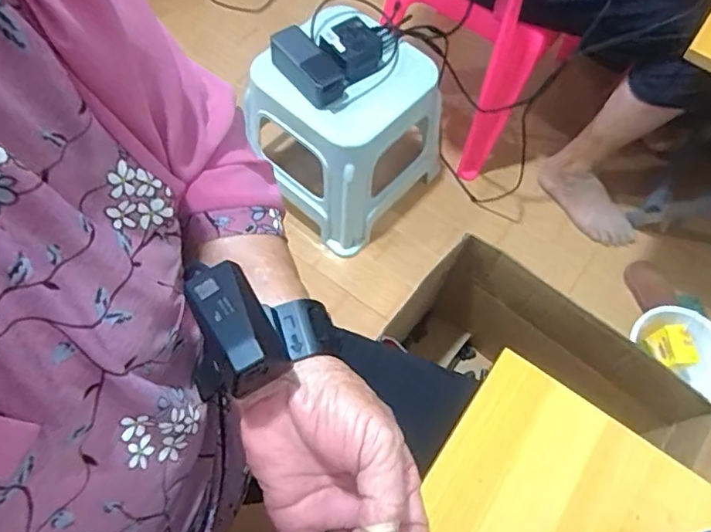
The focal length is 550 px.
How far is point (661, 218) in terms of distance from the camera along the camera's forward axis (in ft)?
3.585

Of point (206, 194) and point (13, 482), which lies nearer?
point (13, 482)

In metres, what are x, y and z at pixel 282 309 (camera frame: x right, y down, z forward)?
(-0.042, 0.025, 0.315)

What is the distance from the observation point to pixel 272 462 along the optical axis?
0.292 m

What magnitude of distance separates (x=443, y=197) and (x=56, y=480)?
0.949 meters

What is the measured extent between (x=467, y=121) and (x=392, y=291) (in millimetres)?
510

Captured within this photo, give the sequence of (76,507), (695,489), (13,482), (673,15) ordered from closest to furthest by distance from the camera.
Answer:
(13,482) → (76,507) → (695,489) → (673,15)

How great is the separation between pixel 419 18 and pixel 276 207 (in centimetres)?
78.6

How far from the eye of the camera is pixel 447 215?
3.619ft

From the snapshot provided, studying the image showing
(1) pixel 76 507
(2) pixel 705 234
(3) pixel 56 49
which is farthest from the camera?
(2) pixel 705 234

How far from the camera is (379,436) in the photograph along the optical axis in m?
0.275

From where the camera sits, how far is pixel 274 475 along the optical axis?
0.294 metres

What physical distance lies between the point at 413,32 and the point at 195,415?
0.827m

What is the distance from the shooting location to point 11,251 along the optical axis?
22.4cm

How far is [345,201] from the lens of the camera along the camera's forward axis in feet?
3.062

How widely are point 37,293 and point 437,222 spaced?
3.015 feet

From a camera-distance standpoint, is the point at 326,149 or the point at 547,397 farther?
the point at 326,149

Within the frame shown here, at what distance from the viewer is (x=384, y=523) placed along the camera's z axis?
0.858ft

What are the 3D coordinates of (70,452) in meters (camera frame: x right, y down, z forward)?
(-0.144, 0.095, 0.280)

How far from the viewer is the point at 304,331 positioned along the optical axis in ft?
1.022

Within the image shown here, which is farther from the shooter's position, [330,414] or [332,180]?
[332,180]

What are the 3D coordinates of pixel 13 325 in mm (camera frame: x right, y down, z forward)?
(-143, 25, 232)

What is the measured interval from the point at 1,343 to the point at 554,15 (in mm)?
902
